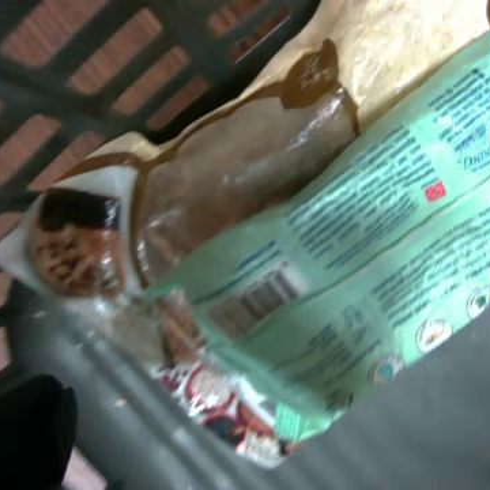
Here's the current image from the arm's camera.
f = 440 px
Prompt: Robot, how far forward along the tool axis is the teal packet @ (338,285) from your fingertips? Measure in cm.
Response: That'd be 3.7 cm.

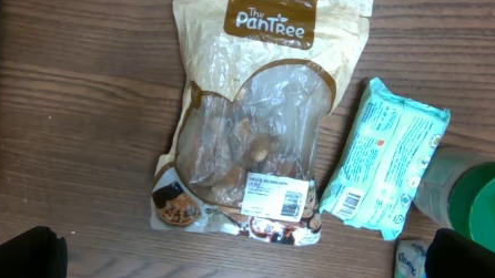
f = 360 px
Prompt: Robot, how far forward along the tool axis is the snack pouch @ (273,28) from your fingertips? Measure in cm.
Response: That'd be 21.0 cm.

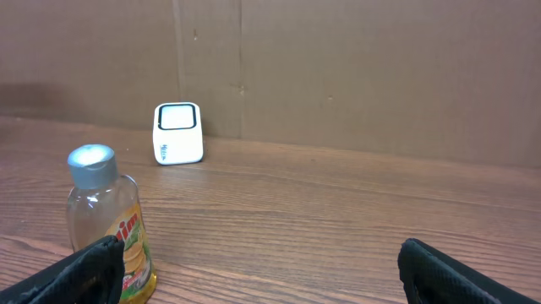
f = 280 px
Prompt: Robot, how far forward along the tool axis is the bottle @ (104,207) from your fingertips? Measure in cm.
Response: That'd be 10.3 cm.

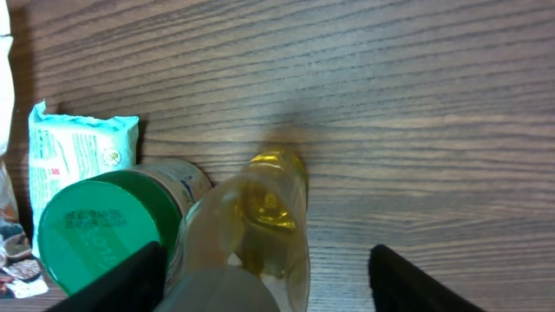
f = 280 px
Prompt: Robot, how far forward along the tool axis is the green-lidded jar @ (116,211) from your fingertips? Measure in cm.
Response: That'd be 3.6 cm.

